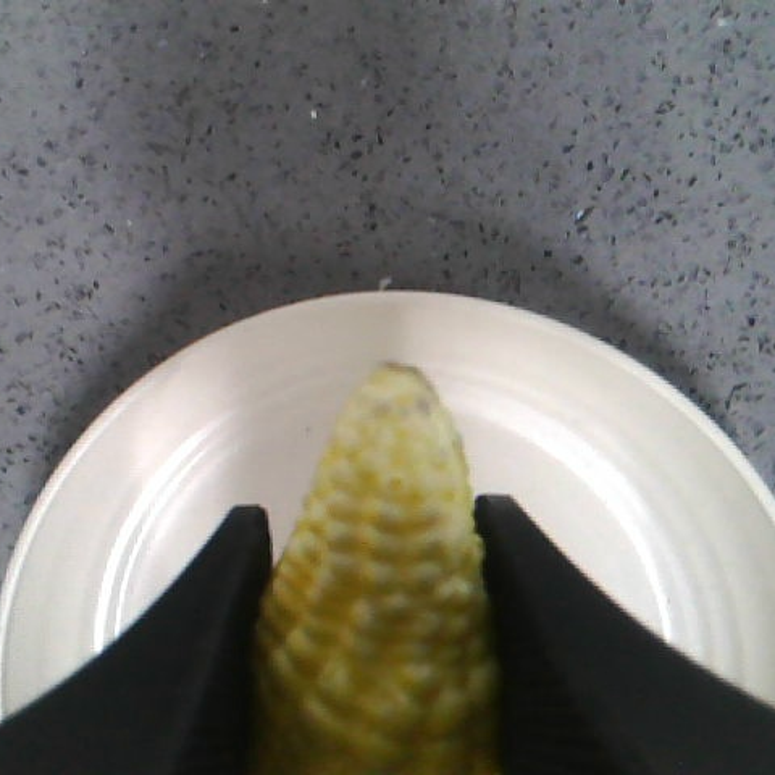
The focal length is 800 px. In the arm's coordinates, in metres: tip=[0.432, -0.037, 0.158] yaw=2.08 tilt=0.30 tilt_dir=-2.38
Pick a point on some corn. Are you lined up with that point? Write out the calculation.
Corn: pixel (375, 657)
Where the gripper would land: (371, 547)
Offset right in the picture: about 0.002 m
Offset up in the picture: about -0.001 m
Picture right, in the arm's axes = (cos(yaw), sin(yaw)) = (cos(2.08), sin(2.08)) = (-0.487, 0.873)
Picture up, in the arm's axes = (-sin(yaw), cos(yaw)) = (-0.873, -0.487)
Move = offset right * picture right + offset up * picture up = 0.002 * (-0.487, 0.873) + (-0.001) * (-0.873, -0.487) = (0.000, 0.002) m
New position = tip + move = (0.432, -0.037) + (0.000, 0.002) = (0.432, -0.035) m
Distance to move = sqrt(0.000^2 + 0.002^2) = 0.002 m
Lined up (within 0.02 m)? 0.002 < 0.02, so yes
